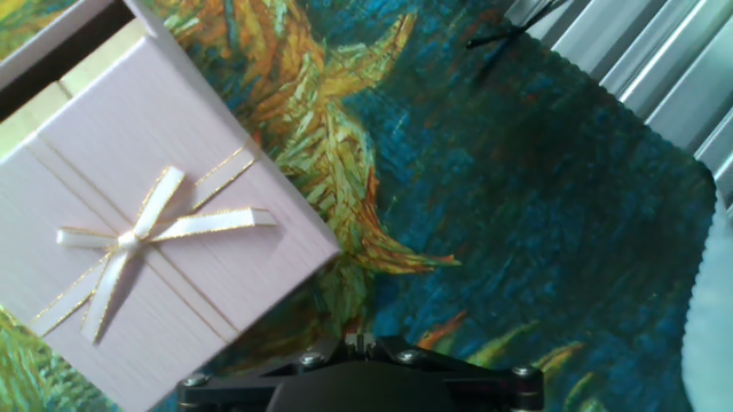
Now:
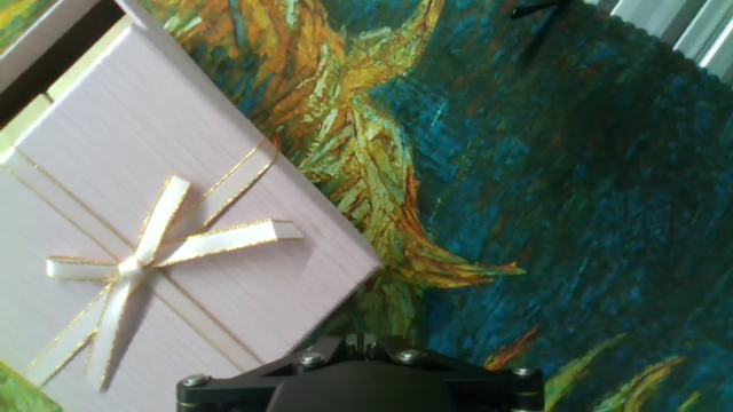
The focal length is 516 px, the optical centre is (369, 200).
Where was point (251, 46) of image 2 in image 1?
[241, 49]
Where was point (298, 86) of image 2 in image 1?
[280, 88]
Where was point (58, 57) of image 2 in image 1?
[69, 50]
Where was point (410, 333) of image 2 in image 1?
[361, 310]
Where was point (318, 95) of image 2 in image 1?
[298, 98]
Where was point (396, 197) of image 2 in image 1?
[358, 193]
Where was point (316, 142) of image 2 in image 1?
[293, 139]
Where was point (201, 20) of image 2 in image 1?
[198, 20]
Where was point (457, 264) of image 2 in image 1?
[405, 254]
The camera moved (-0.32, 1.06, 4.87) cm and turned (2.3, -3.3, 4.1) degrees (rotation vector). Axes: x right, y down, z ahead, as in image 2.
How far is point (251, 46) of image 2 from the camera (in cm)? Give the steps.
In image 1: (241, 49)
Lens distortion: small
With the camera's turn undone = (241, 49) rotated by (-2.3, 3.3, -4.1) degrees = (264, 81)
Shift in y = 81 − 46 = 35 px
Pixels from centre = 81 − 200 = -119 px
Depth = (focal length × move down − pixels from centre × move ahead) / shift = (516 × 1.06 − (-119) × 4.87) / 35 = (546.96 − (-579.53)) / 35 = 1126.49 / 35 = 32.2 cm
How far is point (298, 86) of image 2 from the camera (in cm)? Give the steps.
In image 1: (280, 88)
Lens distortion: small
With the camera's turn undone = (280, 88) rotated by (-2.3, 3.3, -4.1) degrees = (304, 116)
Shift in y = 116 − 86 = 30 px
Pixels from centre = 116 − 200 = -84 px
Depth = (focal length × move down − pixels from centre × move ahead) / shift = (516 × 1.06 − (-84) × 4.87) / 30 = (546.96 − (-409.08)) / 30 = 956.04 / 30 = 31.9 cm
